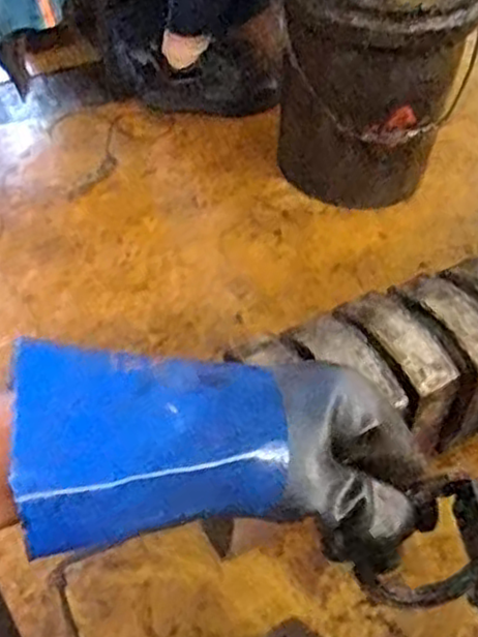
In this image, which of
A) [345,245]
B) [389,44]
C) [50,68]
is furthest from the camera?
[50,68]

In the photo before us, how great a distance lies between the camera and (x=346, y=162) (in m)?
1.25

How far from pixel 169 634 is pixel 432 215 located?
2.776 feet

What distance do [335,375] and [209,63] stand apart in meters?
1.23

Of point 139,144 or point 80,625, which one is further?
point 139,144

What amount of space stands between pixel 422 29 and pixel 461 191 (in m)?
0.39

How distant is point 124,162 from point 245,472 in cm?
114.9

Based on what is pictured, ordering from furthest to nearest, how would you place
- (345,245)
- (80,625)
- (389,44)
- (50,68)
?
(50,68)
(345,245)
(389,44)
(80,625)

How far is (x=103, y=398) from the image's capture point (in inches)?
12.72

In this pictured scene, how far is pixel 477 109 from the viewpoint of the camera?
156.5cm

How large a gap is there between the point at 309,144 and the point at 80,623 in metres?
0.84

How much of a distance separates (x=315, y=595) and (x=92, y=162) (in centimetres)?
88.4

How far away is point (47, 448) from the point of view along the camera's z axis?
0.997ft

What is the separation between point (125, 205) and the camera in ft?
4.30

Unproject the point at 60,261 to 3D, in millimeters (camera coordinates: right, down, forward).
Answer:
(-284, -91, 1213)

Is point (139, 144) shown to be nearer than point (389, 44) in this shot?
No

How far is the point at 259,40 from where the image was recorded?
1432mm

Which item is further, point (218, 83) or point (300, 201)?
point (218, 83)

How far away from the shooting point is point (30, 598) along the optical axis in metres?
0.84

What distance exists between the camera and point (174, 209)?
130.2 cm

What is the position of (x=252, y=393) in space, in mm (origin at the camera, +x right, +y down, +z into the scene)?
(6, 35, 346)

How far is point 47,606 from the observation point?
32.70 inches

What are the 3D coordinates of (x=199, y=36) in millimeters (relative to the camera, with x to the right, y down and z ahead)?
(-74, -527, 1428)
